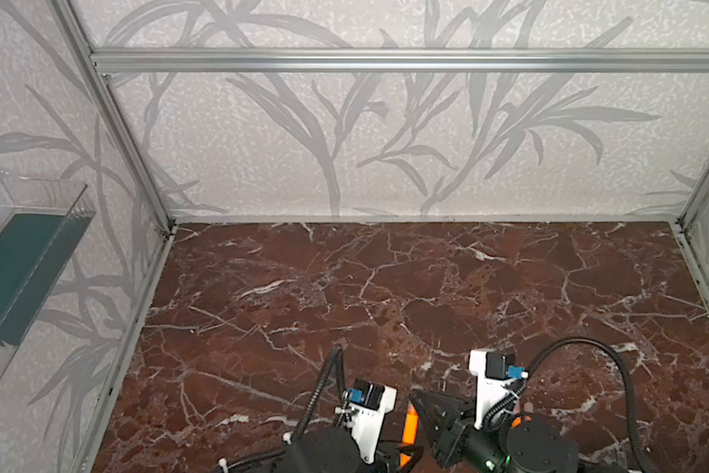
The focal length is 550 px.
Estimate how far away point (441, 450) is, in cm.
64.6
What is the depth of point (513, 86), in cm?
103.6
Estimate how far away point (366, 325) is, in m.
1.066
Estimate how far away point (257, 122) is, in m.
1.085
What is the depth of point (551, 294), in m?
1.111
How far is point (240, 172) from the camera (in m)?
1.183
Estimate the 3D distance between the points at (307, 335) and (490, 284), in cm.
38.3
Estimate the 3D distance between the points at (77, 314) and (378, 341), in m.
0.535
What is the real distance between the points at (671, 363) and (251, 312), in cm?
80.0
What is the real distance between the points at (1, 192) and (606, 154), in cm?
107.8
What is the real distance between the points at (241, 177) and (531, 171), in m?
0.630
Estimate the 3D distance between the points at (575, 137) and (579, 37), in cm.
21.7
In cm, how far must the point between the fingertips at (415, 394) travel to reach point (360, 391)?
9.9
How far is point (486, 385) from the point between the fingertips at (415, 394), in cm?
11.2
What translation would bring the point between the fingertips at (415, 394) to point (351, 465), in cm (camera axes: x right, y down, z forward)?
-6.8, 3.3, -17.0
